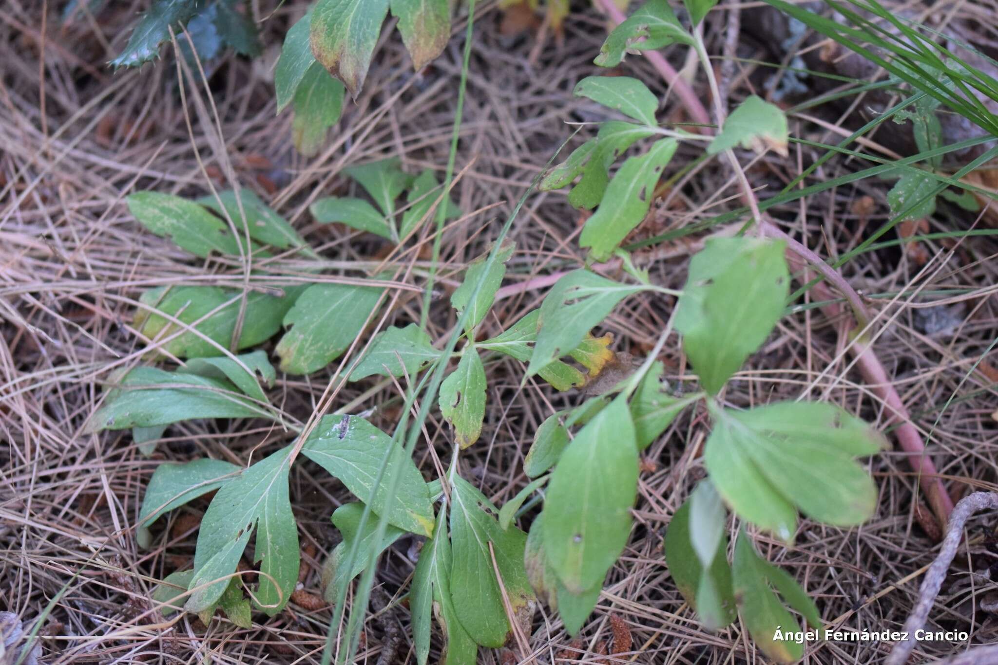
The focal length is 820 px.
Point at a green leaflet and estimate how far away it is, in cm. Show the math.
Position in the image: (592, 499)
Edges: (570, 590), (616, 399)
Apparent size = √((616 − 570)² + (590 − 399)²) = 196 px
True size ≈ 7.8 cm
Distance from the camera = focal length × true size ÷ apparent size = 820 × 7.8 ÷ 196 = 32.6 cm
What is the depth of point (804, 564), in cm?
43.9
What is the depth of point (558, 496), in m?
0.32
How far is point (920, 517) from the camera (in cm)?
44.4
